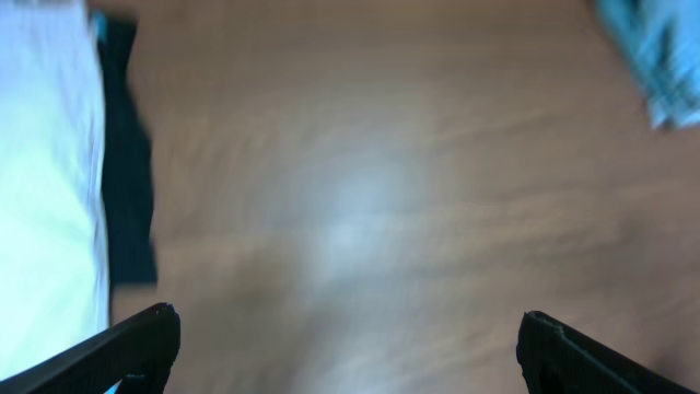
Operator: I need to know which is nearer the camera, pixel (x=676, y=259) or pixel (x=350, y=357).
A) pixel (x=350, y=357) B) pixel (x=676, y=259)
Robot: A
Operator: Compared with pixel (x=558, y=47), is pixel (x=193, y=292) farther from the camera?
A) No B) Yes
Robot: A
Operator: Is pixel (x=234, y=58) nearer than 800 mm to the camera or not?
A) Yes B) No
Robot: A
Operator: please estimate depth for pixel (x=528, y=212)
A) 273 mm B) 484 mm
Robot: B
